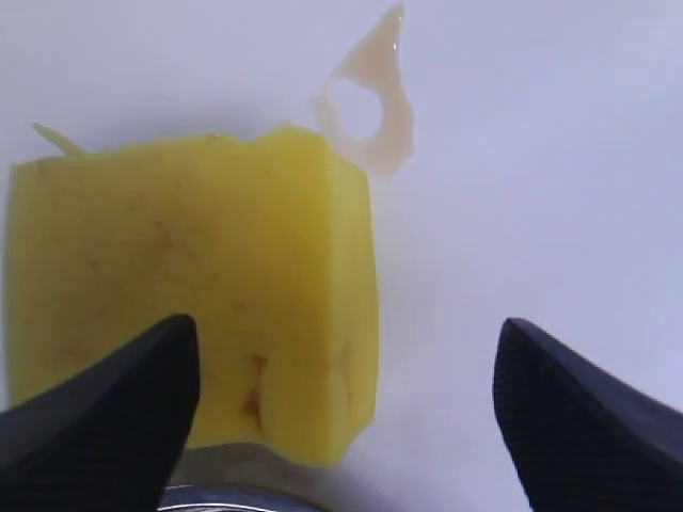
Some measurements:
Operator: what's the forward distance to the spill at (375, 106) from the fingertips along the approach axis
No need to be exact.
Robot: About 0.12 m
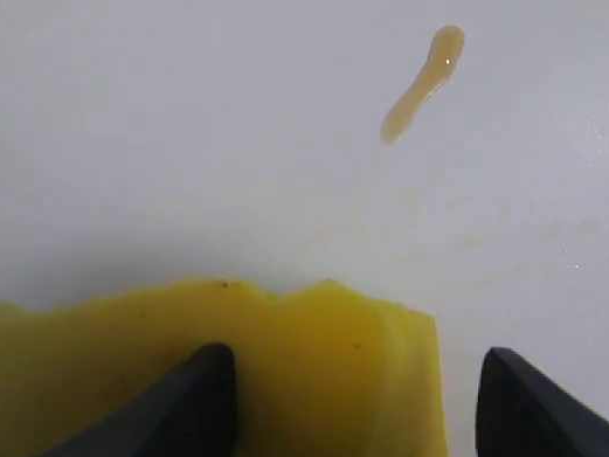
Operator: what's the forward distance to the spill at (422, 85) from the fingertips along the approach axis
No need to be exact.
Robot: About 0.10 m
